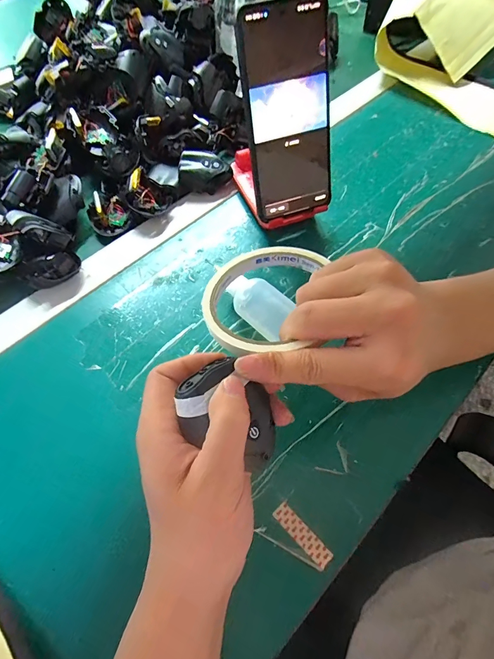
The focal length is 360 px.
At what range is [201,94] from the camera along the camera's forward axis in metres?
0.462

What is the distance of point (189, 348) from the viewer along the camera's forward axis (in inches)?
12.14

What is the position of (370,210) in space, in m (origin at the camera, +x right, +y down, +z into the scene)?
(0.132, -0.131, 0.408)

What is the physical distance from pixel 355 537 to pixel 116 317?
0.258m

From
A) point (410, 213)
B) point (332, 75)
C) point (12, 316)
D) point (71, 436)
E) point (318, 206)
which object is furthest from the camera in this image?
point (332, 75)

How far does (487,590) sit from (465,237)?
0.347 meters

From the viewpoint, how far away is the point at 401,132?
18.70 inches

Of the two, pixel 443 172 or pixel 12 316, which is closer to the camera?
pixel 12 316

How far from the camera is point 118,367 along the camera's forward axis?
0.296 metres

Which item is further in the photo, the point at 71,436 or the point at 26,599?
the point at 71,436

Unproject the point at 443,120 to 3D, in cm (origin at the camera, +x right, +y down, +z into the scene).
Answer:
(25.5, -27.6, 50.1)

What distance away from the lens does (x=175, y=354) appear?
1.000ft

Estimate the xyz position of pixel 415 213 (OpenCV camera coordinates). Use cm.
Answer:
(17.9, -12.6, 40.7)

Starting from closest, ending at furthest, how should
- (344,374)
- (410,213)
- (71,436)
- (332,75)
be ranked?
(344,374) < (71,436) < (410,213) < (332,75)

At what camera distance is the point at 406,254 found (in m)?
0.383

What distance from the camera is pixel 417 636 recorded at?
1.125 feet

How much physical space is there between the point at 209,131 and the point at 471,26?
407 mm

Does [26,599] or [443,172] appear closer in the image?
[26,599]

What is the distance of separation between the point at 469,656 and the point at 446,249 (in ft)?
1.202

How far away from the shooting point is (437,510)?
0.463m

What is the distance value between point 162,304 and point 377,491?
232 mm

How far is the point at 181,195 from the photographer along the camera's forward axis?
399 millimetres

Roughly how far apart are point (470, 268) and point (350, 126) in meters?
0.244
